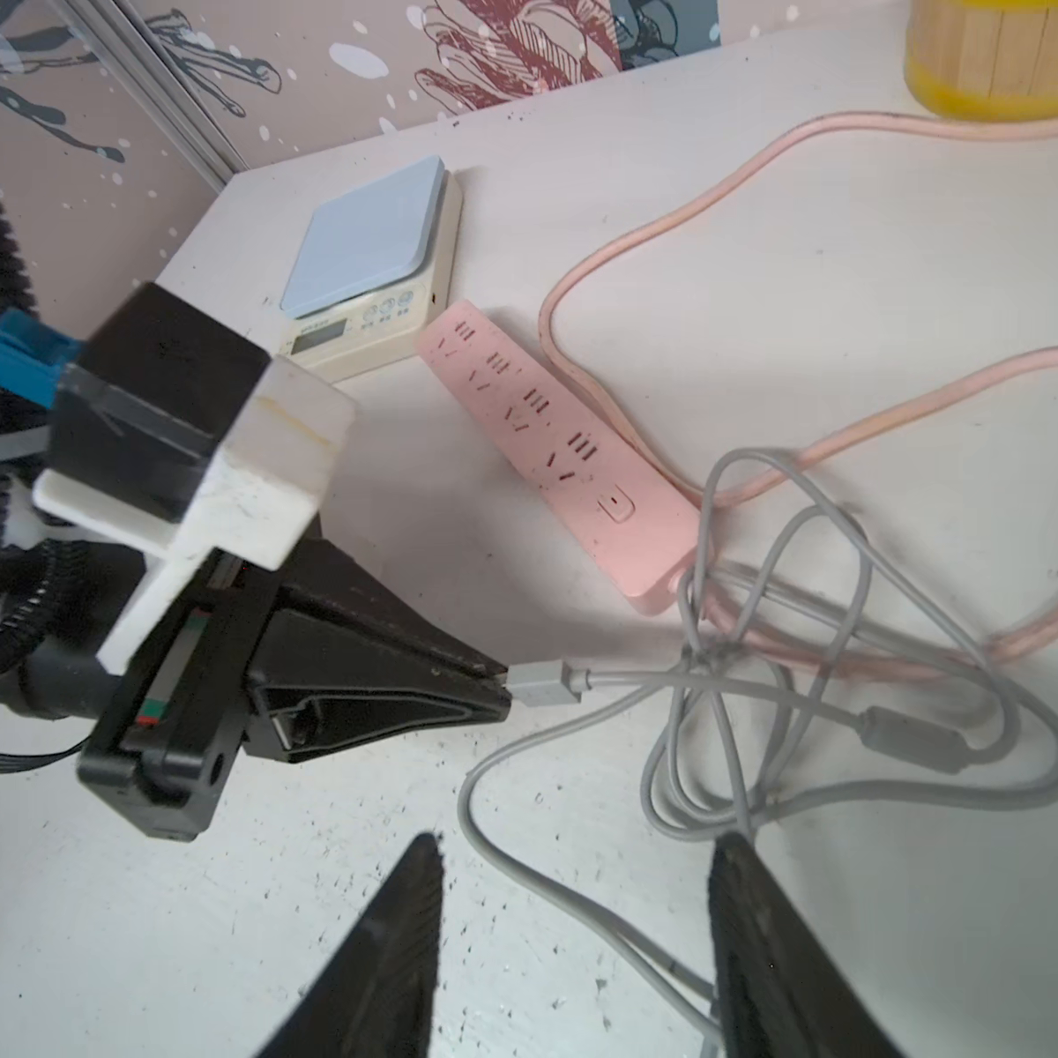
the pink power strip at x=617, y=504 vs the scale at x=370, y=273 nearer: the pink power strip
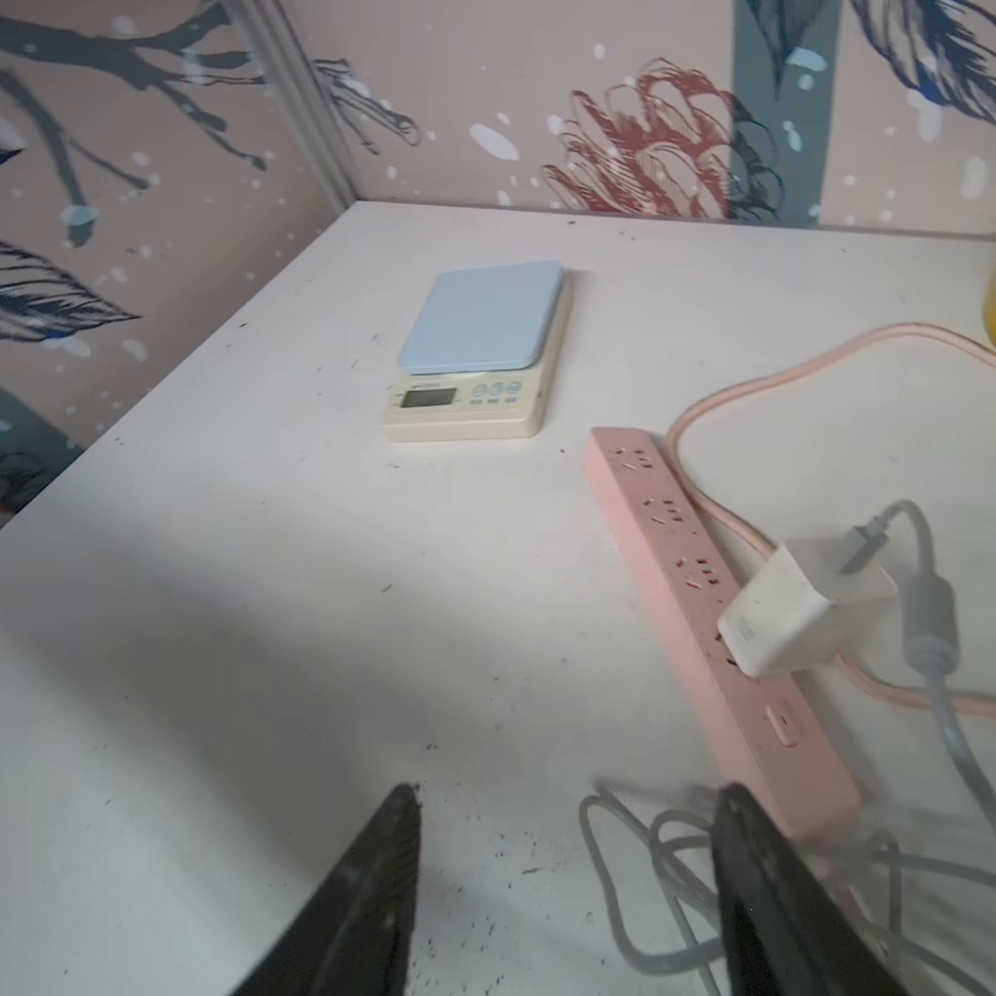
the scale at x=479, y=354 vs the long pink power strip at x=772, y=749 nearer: the long pink power strip
